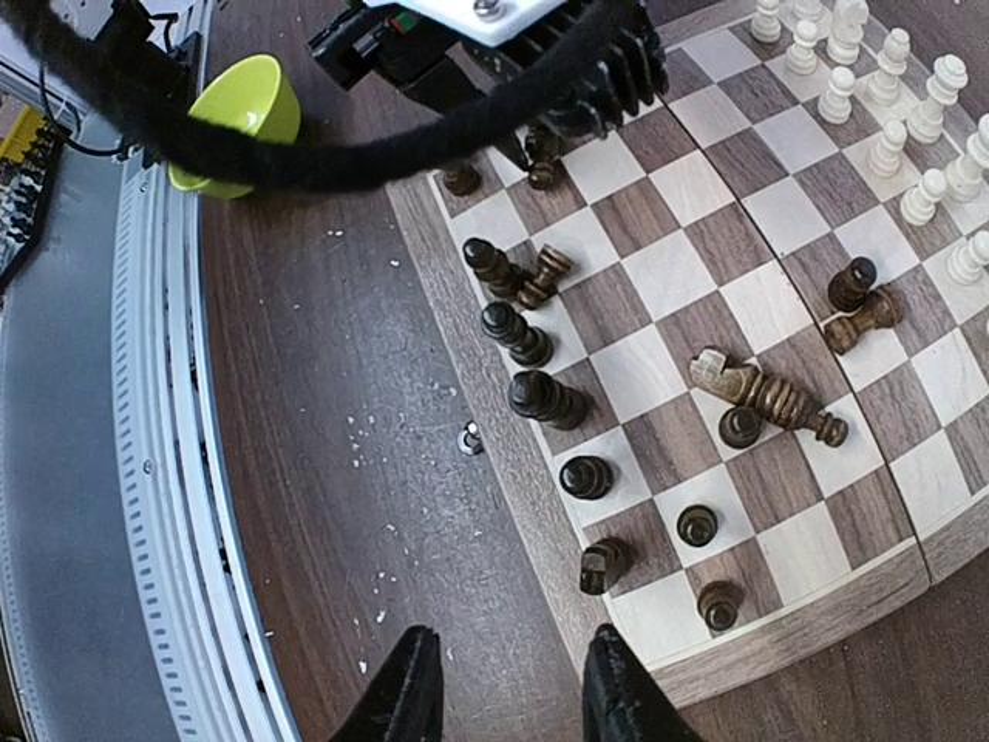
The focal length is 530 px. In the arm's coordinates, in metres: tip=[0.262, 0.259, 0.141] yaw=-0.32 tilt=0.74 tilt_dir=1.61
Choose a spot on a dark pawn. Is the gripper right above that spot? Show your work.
Dark pawn: pixel (536, 398)
Going straight down, the gripper lands at: (578, 592)
Offset right in the picture ≈ -0.008 m
Offset up in the picture ≈ 0.060 m
Picture right, in the arm's axes = (cos(yaw), sin(yaw)) = (cos(-0.32), sin(-0.32)) = (0.949, -0.315)
Picture up, in the arm's axes = (-sin(yaw), cos(yaw)) = (0.315, 0.949)
Move = offset right × picture right + offset up × picture up = -0.008 × (0.949, -0.315) + 0.060 × (0.315, 0.949) = (0.011, 0.059) m
New position = tip + move = (0.262, 0.259) + (0.011, 0.059) = (0.273, 0.318) m
Length of the move = √(0.011² + 0.059²) = 0.060 m
Lined up (within 0.02 m)? 0.060 ≥ 0.02, so no
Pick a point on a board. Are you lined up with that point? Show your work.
Board: pixel (708, 223)
Going straight down, the gripper lands at: (578, 592)
Offset right in the picture ≈ 0.057 m
Offset up in the picture ≈ 0.138 m
Picture right, in the arm's axes = (cos(yaw), sin(yaw)) = (cos(-0.32), sin(-0.32)) = (0.949, -0.315)
Picture up, in the arm's axes = (-sin(yaw), cos(yaw)) = (0.315, 0.949)
Move = offset right × picture right + offset up × picture up = 0.057 × (0.949, -0.315) + 0.138 × (0.315, 0.949) = (0.098, 0.113) m
New position = tip + move = (0.262, 0.259) + (0.098, 0.113) = (0.360, 0.372) m
Length of the move = √(0.098² + 0.113²) = 0.150 m
Lined up (within 0.02 m)? 0.150 ≥ 0.02, so no
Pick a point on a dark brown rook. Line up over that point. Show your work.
Dark brown rook: pixel (884, 309)
Going straight down, the gripper lands at: (578, 592)
Offset right in the picture ≈ 0.118 m
Offset up in the picture ≈ 0.088 m
Picture right, in the arm's axes = (cos(yaw), sin(yaw)) = (cos(-0.32), sin(-0.32)) = (0.949, -0.315)
Picture up, in the arm's axes = (-sin(yaw), cos(yaw)) = (0.315, 0.949)
Move = offset right × picture right + offset up × picture up = 0.118 × (0.949, -0.315) + 0.088 × (0.315, 0.949) = (0.140, 0.046) m
New position = tip + move = (0.262, 0.259) + (0.140, 0.046) = (0.402, 0.305) m
Length of the move = √(0.140² + 0.046²) = 0.147 m
Lined up before the move (within 0.02 m)? 0.147 ≥ 0.02, so no
